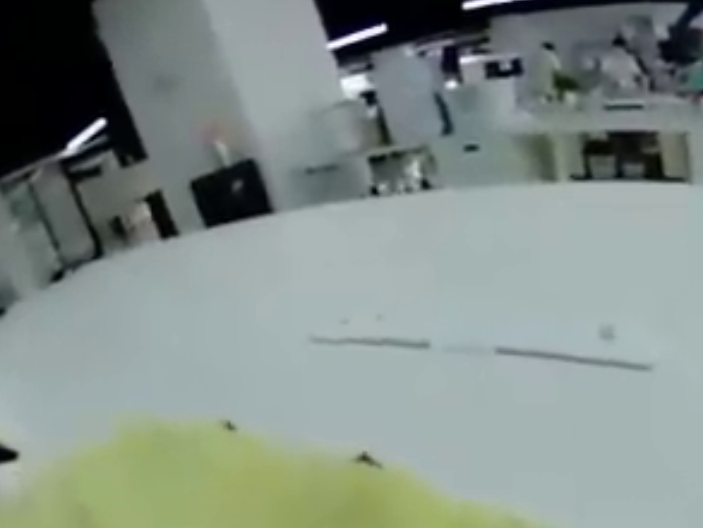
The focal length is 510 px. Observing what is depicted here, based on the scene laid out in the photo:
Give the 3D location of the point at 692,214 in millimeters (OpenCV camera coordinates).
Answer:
(459, -104, 579)

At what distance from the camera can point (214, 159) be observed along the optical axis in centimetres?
293.1

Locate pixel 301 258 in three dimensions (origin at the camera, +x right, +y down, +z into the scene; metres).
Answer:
(-0.076, -0.010, 0.773)

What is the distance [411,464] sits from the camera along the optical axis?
258 mm

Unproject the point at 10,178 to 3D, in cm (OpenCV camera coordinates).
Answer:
(-393.5, -132.8, 505.5)

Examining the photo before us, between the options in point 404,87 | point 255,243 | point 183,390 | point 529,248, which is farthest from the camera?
point 404,87

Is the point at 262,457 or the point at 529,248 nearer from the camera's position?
the point at 262,457

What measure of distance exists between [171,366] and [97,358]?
189mm

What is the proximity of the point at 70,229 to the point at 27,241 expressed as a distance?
588mm

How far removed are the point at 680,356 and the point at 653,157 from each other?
463.6 cm

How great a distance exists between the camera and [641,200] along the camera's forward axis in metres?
0.682

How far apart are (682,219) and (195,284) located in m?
0.744

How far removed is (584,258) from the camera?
0.496 m

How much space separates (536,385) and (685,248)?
1.038ft

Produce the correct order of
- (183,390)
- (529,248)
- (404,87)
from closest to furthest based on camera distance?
(183,390) → (529,248) → (404,87)

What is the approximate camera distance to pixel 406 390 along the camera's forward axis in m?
0.335

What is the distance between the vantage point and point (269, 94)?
2858 mm

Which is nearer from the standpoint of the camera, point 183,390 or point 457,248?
point 183,390

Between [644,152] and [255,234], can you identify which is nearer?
[255,234]

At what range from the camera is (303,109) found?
3.051 m

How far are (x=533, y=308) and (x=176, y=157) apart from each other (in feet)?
9.934

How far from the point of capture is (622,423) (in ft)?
0.802

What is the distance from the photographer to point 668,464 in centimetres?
20.5
